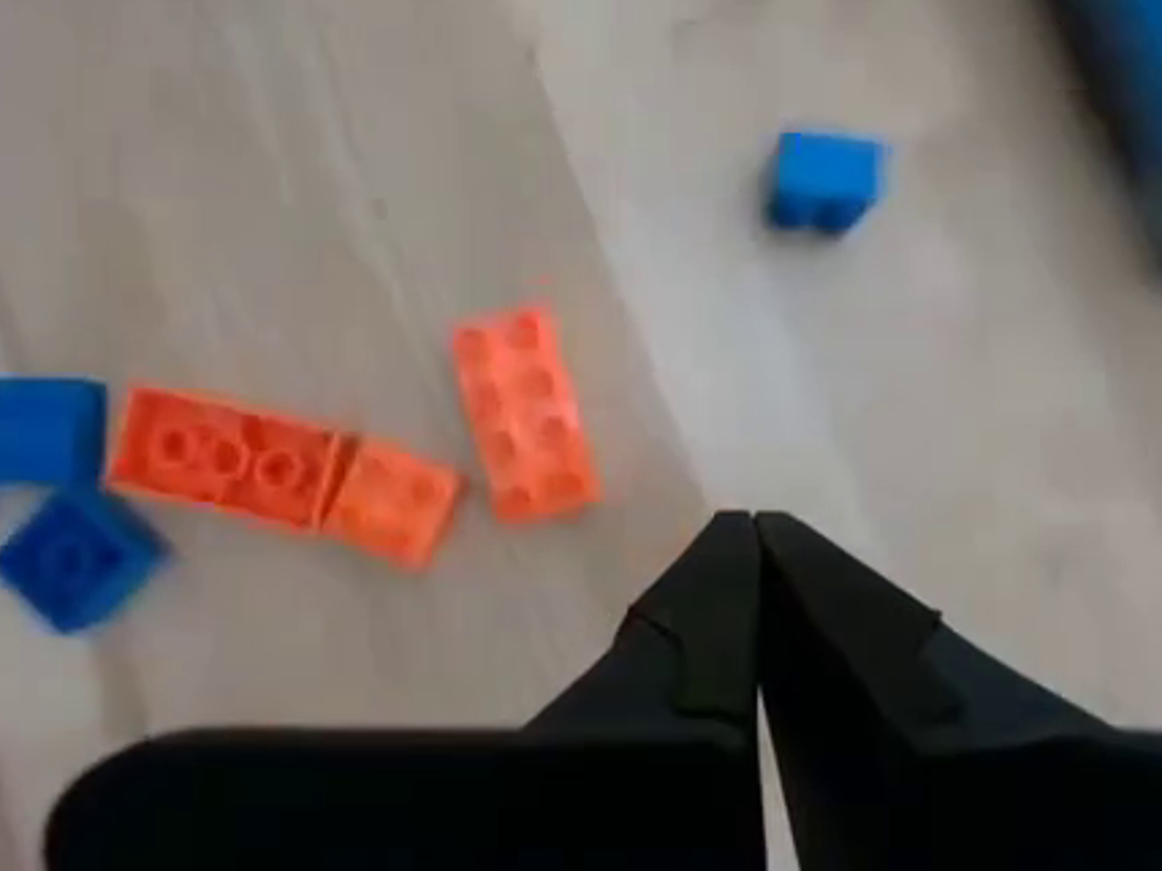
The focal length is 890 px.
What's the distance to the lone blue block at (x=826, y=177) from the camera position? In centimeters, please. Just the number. 26.6
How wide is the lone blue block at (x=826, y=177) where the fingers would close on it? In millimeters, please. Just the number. 32
